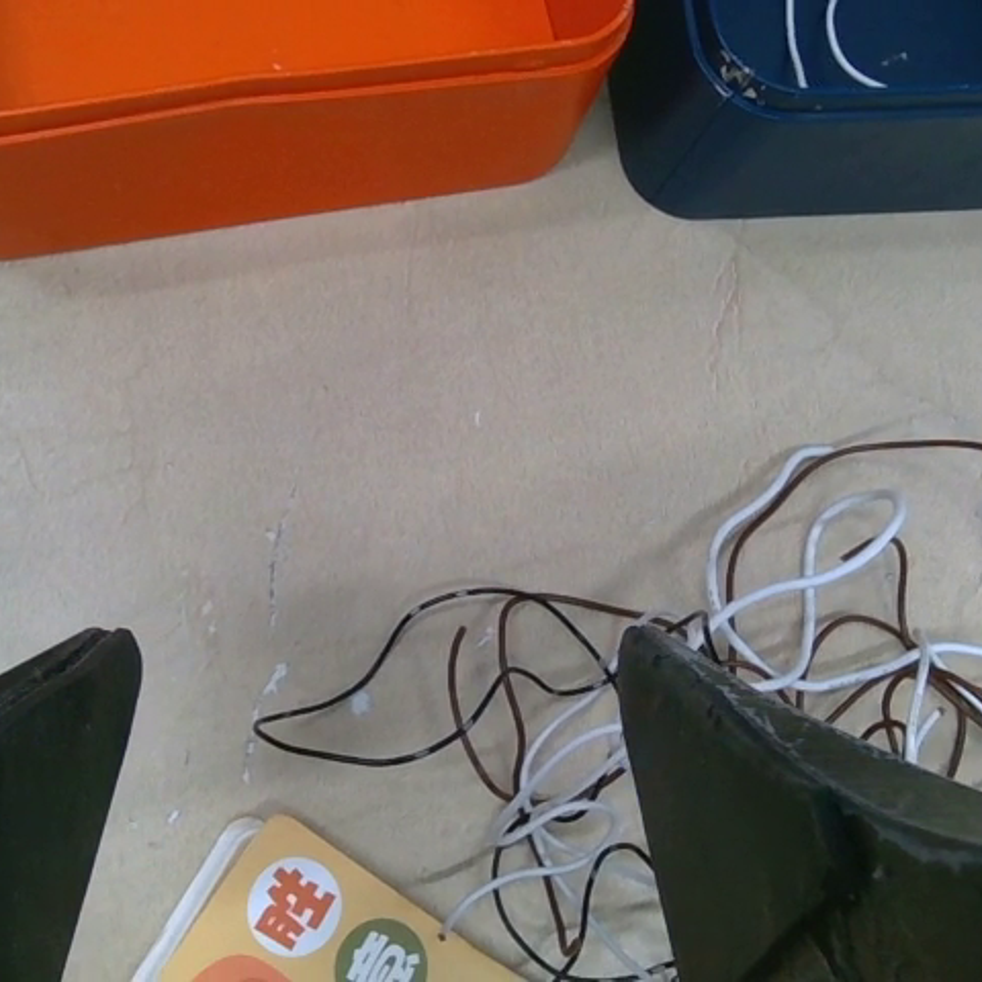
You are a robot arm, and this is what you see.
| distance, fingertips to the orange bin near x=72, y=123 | 130 mm. |
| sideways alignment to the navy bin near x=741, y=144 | Right by 88 mm. |
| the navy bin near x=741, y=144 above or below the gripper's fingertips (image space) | Above. |
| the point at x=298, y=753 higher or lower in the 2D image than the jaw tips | Lower. |
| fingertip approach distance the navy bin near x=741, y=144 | 132 mm. |
